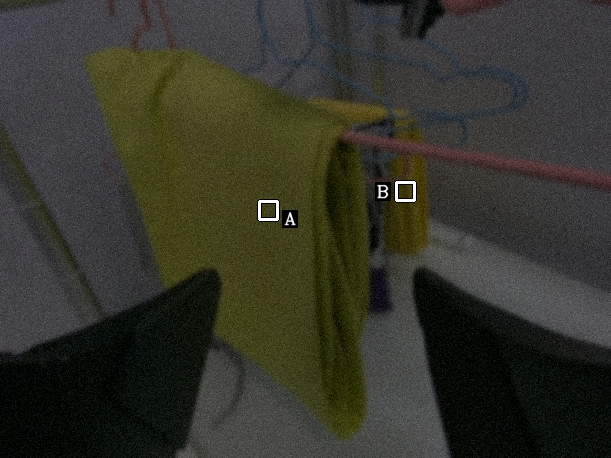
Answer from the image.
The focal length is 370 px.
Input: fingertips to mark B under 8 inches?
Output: Nope
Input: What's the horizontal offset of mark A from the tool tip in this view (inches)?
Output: 1.0 left
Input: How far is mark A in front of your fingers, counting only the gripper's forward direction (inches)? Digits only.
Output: 2.4
